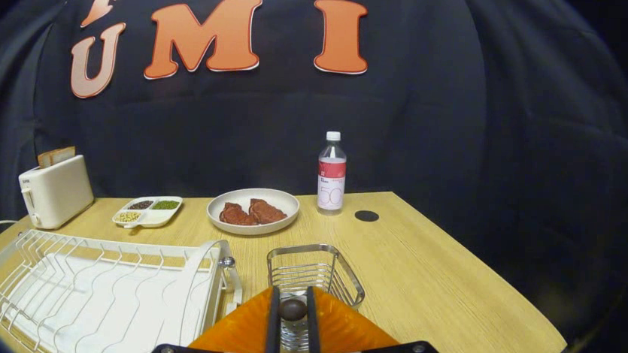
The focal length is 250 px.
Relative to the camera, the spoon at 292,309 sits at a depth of 0.12 meters.
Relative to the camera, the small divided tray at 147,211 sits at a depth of 0.43 meters.
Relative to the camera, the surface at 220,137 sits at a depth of 0.60 meters.
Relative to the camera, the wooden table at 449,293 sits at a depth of 0.25 meters.
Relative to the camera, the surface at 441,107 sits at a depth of 0.65 meters.
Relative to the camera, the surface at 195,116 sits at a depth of 0.57 meters.
